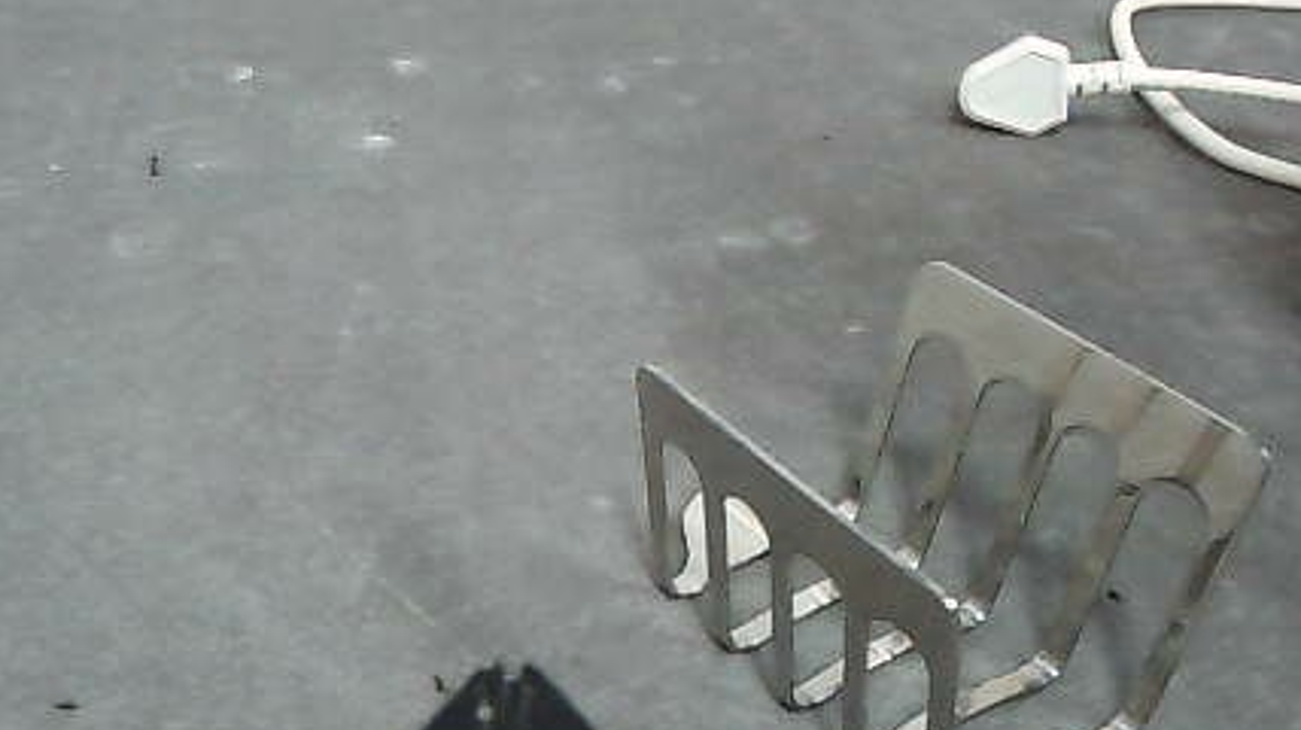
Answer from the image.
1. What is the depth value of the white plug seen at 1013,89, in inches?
Approx. 19.4 inches.
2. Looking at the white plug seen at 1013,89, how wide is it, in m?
Approx. 0.036 meters.
